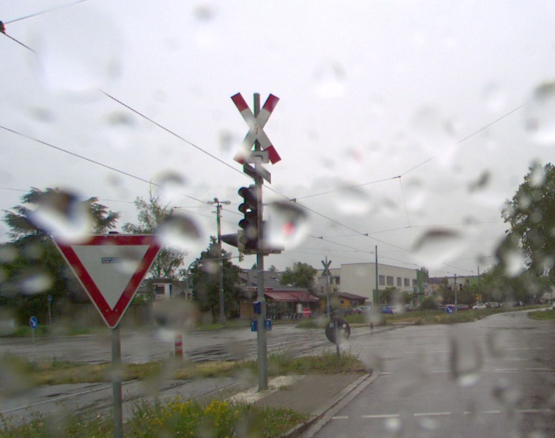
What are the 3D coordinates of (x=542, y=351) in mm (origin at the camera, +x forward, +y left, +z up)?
(12761, -7398, -3598)

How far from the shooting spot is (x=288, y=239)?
31.9 ft

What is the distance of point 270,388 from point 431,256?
2774cm

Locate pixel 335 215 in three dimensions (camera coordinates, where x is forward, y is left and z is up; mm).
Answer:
(9580, -1100, 87)

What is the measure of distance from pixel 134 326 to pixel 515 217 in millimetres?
38746

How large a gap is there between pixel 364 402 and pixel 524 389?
2.77 m

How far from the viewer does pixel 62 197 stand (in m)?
84.3

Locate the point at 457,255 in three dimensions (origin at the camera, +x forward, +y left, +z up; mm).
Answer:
(34195, -12515, -2304)

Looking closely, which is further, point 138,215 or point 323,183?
point 138,215

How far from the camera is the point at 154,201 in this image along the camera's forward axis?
177 feet

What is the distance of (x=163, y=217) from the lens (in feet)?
180

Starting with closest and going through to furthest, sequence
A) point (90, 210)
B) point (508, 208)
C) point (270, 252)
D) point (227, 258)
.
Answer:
point (270, 252) < point (508, 208) < point (227, 258) < point (90, 210)

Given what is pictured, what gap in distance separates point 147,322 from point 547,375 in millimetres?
51193

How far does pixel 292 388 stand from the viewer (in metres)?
8.87

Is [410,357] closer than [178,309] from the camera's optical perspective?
Yes

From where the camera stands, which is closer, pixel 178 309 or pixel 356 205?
pixel 356 205

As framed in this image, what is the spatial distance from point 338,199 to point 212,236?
152ft

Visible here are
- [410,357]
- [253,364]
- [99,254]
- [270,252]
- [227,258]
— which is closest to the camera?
[99,254]

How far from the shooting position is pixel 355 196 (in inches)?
381

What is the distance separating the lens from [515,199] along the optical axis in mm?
48411

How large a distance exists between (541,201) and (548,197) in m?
1.18

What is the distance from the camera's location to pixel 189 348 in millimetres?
14916

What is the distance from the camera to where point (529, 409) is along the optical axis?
6.19 metres
